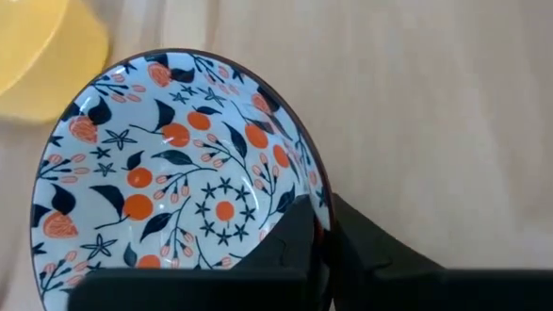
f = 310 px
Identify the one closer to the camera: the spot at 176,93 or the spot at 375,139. the spot at 176,93
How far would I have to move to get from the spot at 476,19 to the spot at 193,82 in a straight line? 14.3 cm
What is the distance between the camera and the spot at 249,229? 13.3 cm
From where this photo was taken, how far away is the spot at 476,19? 15.0 cm
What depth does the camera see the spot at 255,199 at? 13.3 cm
